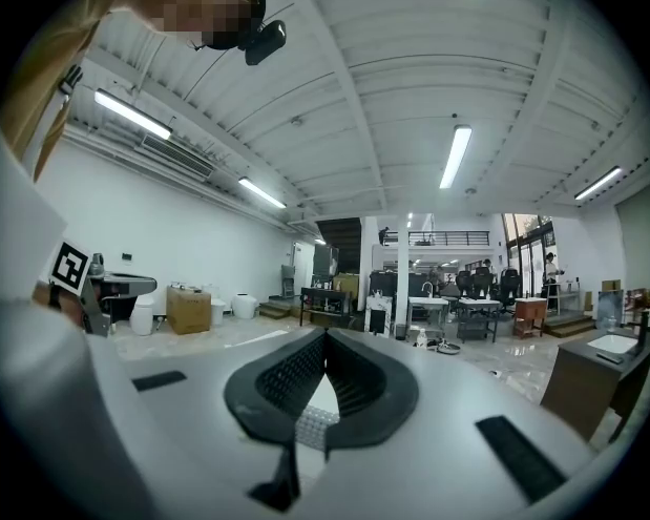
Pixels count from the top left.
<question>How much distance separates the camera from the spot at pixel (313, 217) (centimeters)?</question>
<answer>396.3 cm</answer>
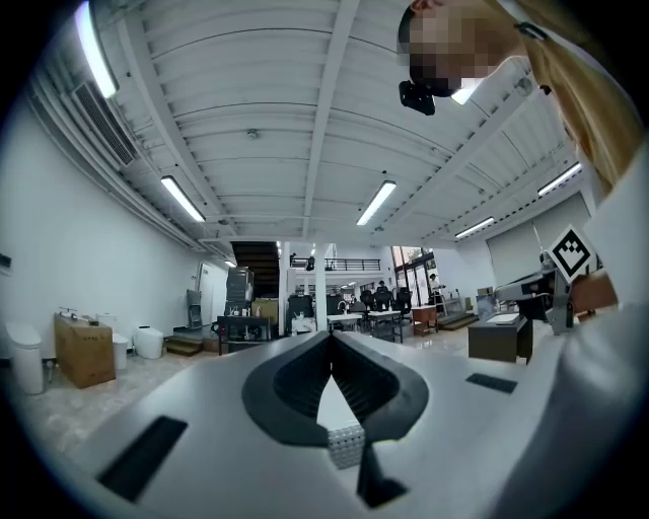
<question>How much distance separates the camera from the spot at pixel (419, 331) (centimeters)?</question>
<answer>344.1 cm</answer>
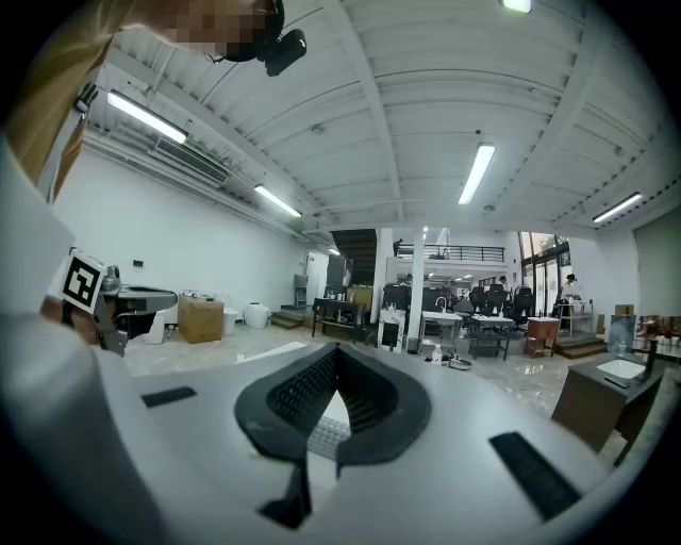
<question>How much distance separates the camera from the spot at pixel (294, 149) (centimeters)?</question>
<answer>179.3 cm</answer>
